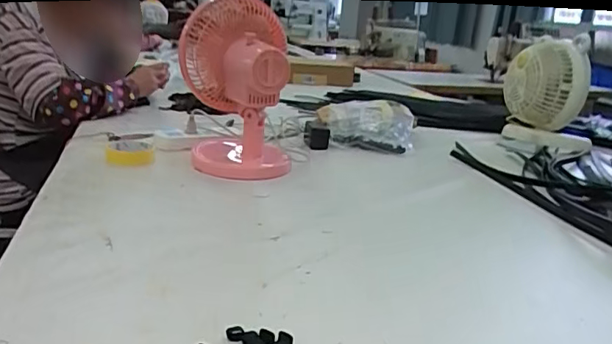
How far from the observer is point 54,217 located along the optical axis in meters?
0.680

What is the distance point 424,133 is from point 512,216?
554 mm

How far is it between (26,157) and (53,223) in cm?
69.5

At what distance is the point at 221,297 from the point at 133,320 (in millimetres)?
88

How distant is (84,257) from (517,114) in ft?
3.687

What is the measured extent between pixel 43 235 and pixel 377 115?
0.875 meters

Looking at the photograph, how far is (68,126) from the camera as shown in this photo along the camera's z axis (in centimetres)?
115.8

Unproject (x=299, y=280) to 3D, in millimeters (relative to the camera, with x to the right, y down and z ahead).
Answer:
(-8, 127, 597)

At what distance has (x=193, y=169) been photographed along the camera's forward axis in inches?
36.90

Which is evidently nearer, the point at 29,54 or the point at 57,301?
the point at 57,301

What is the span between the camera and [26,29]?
1.203 m

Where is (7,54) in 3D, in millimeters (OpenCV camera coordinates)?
(-702, -278, 1199)

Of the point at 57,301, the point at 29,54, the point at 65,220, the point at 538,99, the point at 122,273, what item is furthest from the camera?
the point at 538,99

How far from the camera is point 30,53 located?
3.828 ft

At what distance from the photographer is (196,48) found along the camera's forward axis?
1054 millimetres

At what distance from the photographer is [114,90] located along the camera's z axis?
129.9 centimetres

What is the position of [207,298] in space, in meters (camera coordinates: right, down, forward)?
(-0.102, 0.129, 0.523)

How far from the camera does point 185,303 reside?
1.692 feet

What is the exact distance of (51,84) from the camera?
114.8 cm

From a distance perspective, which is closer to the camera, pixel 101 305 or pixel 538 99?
pixel 101 305

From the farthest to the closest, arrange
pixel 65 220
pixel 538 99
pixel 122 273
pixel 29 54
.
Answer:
pixel 538 99
pixel 29 54
pixel 65 220
pixel 122 273

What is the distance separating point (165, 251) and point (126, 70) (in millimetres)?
967
